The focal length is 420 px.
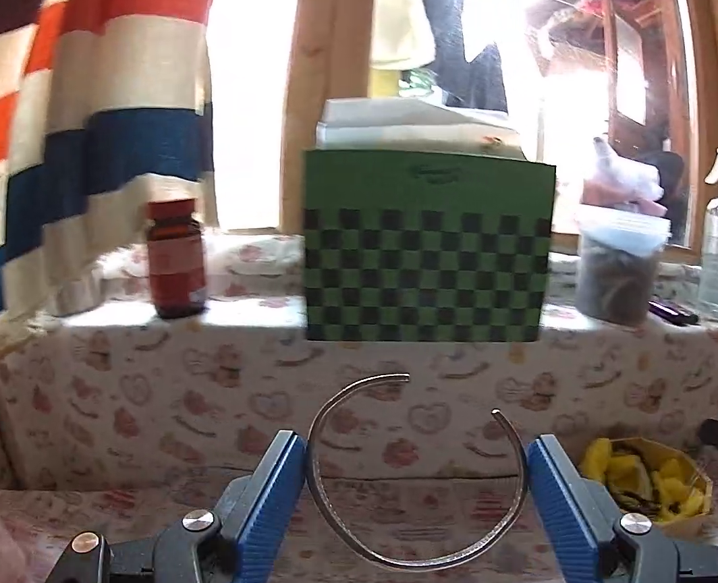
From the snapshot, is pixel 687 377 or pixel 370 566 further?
pixel 687 377

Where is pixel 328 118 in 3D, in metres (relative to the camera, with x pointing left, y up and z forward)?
(0.025, 0.131, 0.294)

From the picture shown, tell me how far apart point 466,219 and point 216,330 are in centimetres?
20.6

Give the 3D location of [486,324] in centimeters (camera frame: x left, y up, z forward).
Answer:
(-8.9, -2.2, 28.1)

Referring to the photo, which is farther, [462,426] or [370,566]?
[462,426]

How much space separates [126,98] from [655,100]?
42.29 inches

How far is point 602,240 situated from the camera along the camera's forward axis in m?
0.322

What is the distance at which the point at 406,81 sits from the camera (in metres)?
0.712

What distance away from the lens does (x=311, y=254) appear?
0.272m

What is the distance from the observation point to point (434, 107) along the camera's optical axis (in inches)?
11.43

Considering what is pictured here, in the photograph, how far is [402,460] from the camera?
337mm

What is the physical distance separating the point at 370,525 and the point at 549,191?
27.7cm

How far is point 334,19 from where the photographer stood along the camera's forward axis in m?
0.405

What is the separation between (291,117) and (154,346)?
27.8 cm

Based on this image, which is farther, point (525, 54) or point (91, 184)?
point (525, 54)

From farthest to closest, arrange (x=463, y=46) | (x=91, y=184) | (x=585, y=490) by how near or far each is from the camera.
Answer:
(x=463, y=46), (x=91, y=184), (x=585, y=490)

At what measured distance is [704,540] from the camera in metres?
0.198

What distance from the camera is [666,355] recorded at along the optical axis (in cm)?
30.5

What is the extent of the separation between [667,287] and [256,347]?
462mm

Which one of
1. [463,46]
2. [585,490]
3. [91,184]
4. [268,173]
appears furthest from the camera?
[463,46]

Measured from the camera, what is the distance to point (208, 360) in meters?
0.320

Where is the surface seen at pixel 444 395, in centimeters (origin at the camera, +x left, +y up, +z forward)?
(-6.8, -8.4, 32.1)

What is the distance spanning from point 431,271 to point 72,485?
45.5 centimetres
